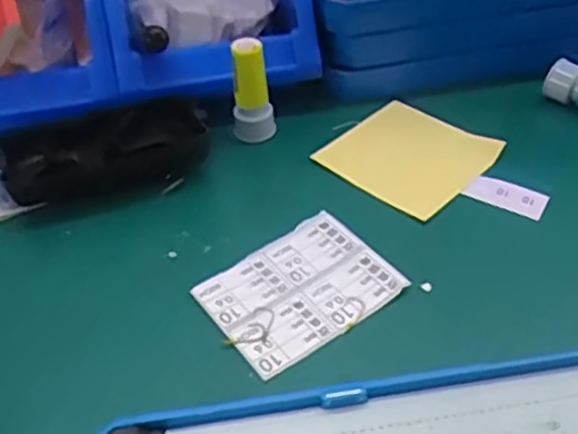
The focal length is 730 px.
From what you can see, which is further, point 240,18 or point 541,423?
point 240,18

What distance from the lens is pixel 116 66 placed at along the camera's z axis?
0.43 metres

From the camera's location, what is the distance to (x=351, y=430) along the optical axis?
29.0 centimetres

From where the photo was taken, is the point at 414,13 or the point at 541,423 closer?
the point at 541,423

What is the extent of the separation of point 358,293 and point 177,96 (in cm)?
16.8

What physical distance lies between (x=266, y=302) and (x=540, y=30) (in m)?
0.27

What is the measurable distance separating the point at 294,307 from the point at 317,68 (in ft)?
0.56

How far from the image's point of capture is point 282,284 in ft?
1.17

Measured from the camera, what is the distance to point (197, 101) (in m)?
0.43

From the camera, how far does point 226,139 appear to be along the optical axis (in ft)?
1.47

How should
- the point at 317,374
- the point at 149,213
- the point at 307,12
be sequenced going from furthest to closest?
the point at 307,12 → the point at 149,213 → the point at 317,374

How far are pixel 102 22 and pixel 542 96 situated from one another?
0.908 ft

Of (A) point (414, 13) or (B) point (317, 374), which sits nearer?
(B) point (317, 374)

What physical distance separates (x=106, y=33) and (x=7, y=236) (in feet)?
0.43

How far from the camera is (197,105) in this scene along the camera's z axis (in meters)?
0.43

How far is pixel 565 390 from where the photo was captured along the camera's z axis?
0.30 m

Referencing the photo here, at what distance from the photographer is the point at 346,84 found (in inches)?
18.26

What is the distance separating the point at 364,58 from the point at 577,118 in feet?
0.46

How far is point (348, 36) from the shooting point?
1.452 ft

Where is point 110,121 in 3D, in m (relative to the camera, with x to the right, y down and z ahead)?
(-0.103, -0.055, 0.422)

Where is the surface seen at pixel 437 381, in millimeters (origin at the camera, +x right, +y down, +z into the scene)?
(61, 68, 299)

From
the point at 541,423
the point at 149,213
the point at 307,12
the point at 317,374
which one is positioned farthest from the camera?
the point at 307,12

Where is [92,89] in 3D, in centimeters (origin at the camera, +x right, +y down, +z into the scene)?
(-11.4, -7.4, 42.8)
